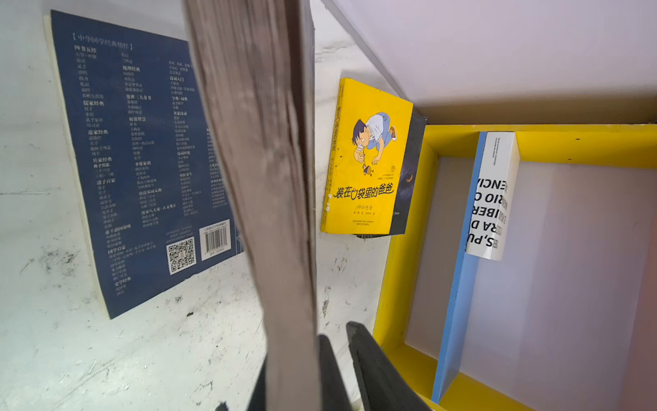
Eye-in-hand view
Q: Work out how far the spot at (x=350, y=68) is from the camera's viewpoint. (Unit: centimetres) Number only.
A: 41.2
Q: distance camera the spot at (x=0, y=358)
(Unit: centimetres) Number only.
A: 15.7
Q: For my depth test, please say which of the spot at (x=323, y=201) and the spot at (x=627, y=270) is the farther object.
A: spot at (x=627, y=270)
